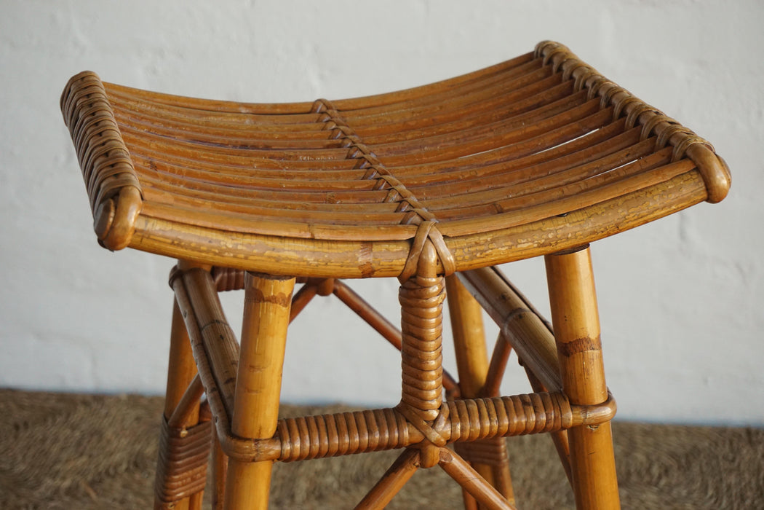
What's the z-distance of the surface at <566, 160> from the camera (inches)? 33.5 inches
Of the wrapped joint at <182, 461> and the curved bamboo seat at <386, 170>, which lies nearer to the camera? The curved bamboo seat
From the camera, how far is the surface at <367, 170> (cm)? 87.7 centimetres
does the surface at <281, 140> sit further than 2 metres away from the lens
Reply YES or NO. NO
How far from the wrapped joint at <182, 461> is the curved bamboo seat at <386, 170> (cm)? 30.3 centimetres
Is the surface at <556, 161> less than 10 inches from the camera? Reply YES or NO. NO
